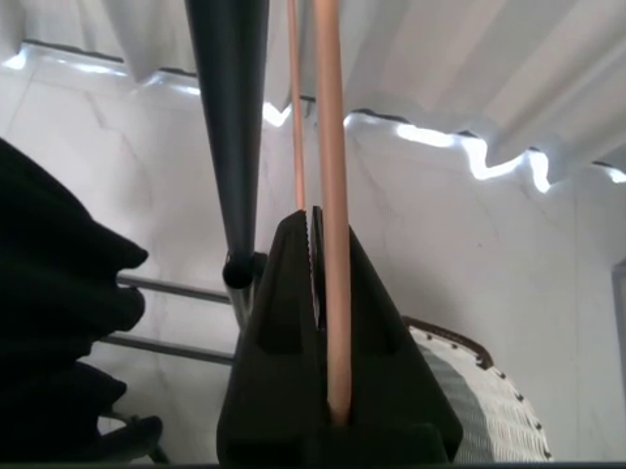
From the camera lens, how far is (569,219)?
1.247 m

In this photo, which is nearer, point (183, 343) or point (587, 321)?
point (183, 343)

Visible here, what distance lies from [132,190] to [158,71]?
0.366 meters

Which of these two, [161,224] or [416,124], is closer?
[161,224]

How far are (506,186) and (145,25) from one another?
107.2 cm

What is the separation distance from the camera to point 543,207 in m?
1.242

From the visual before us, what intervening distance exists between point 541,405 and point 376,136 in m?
0.824

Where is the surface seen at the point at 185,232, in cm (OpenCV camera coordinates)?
(-33.3, -0.5, 107.1)

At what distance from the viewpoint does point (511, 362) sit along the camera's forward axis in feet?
3.656

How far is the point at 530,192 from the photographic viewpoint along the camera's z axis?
1.248 m

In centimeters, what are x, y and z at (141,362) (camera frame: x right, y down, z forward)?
(-41.3, 30.9, 97.1)

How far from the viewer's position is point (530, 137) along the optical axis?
1.113 metres

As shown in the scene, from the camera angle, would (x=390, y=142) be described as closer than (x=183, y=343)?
No

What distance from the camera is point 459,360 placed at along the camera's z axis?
2.200ft

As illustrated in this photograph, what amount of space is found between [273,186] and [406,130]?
42.3 centimetres

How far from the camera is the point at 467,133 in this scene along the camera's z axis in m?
1.246

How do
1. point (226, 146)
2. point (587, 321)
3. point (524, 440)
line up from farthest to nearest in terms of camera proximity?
point (587, 321)
point (524, 440)
point (226, 146)

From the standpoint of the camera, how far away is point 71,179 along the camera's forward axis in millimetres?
1061

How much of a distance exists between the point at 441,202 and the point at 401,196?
0.115m

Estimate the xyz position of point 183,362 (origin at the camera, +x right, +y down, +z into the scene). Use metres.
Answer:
(-0.314, 0.310, 0.985)

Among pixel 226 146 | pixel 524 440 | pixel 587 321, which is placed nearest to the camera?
pixel 226 146

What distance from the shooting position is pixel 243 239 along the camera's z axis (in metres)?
0.286

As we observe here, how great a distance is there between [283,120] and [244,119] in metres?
1.061
